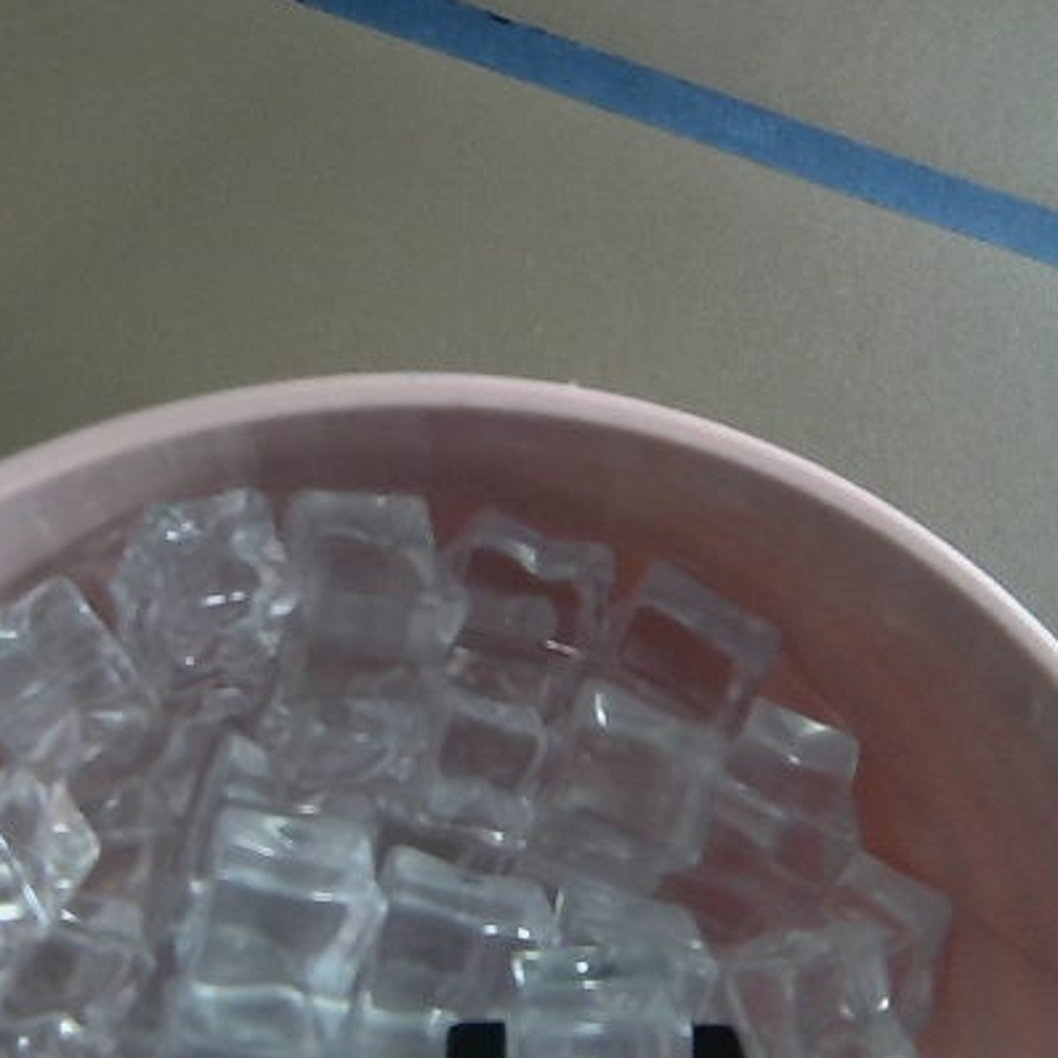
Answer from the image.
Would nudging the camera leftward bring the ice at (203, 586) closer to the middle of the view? yes
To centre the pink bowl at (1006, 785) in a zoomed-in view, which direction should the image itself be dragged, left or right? left
